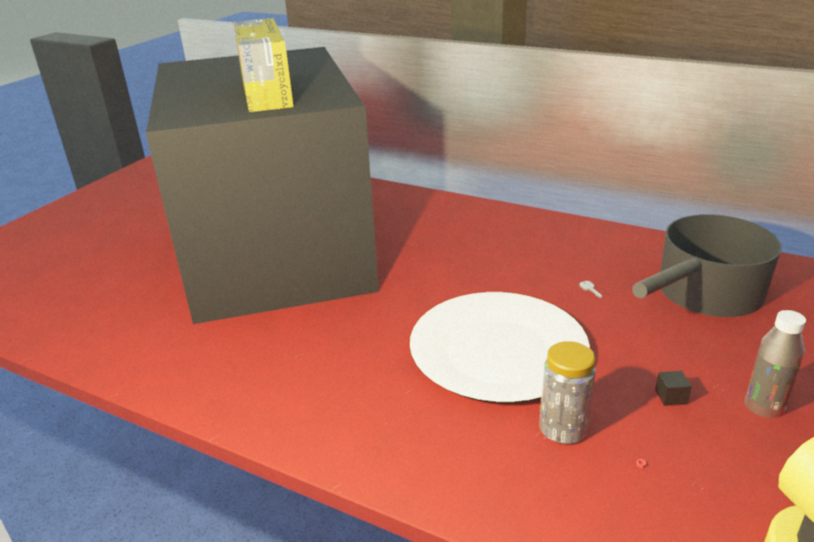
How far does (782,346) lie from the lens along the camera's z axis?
840mm

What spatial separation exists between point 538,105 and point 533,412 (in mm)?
741

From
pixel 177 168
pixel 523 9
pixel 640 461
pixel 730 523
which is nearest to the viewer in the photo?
pixel 730 523

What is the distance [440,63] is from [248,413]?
2.914ft

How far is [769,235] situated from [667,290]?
0.593 feet

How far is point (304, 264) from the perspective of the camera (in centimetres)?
111.6

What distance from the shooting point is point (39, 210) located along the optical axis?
1511mm

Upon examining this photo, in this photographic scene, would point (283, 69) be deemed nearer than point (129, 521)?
Yes

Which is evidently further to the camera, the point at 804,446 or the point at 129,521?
the point at 129,521

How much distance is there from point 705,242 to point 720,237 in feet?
0.079

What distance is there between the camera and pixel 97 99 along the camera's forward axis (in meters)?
2.054

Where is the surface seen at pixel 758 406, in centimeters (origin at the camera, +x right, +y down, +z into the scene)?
(45.2, 17.5, 89.1)

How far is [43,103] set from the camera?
427.9 centimetres

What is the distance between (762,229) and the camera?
3.688 feet

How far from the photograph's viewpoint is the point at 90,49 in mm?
1964

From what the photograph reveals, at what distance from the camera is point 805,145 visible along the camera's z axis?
1.230 metres

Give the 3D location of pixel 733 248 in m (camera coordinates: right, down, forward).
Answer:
(0.556, -0.038, 1.178)
